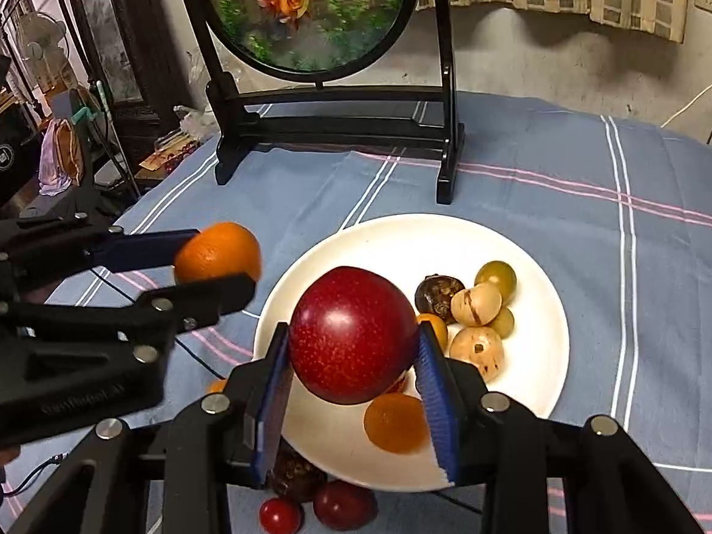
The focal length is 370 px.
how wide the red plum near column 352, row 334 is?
38 mm

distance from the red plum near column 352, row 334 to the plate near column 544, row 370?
218 mm

